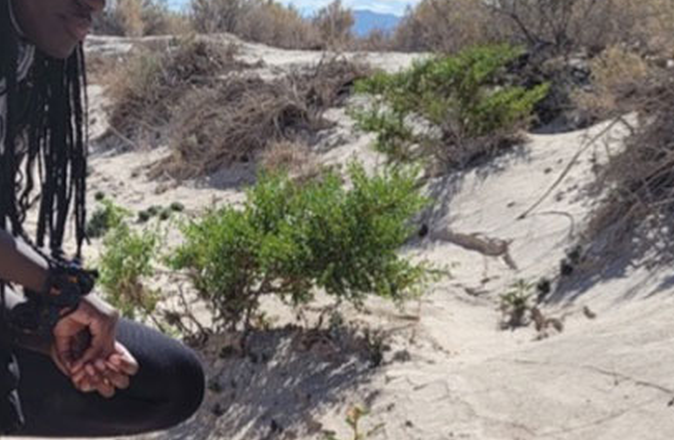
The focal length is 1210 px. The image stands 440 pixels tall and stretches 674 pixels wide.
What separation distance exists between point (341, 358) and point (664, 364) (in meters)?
1.19

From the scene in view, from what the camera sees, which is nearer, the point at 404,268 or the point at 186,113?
the point at 404,268

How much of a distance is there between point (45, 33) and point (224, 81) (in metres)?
8.18

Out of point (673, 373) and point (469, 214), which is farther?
point (469, 214)

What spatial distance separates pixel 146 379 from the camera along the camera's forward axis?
10.4ft

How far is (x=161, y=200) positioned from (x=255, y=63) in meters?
2.94

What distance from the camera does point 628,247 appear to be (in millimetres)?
5121

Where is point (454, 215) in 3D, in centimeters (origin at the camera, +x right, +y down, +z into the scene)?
(62, -2, 652)

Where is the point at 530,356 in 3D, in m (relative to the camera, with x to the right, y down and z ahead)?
(0.65, 0.46, 4.15)

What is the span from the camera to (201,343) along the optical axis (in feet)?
15.9

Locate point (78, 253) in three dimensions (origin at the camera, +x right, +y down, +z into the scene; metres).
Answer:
(-0.60, 0.08, 2.76)

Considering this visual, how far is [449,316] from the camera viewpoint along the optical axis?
5051 millimetres

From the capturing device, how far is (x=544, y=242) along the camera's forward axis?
5658mm

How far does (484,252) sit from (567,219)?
425 millimetres

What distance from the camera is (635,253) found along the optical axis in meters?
5.06

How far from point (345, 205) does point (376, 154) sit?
365cm

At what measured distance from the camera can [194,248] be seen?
4.83 m

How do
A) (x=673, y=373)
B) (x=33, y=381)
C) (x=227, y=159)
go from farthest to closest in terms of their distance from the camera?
(x=227, y=159), (x=673, y=373), (x=33, y=381)

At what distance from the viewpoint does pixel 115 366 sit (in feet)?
8.36

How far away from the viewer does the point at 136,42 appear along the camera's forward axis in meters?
14.6

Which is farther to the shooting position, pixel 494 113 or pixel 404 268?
pixel 494 113

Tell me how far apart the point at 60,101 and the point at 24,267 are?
0.64 meters

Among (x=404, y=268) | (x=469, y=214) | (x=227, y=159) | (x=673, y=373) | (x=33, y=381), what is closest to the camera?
(x=33, y=381)
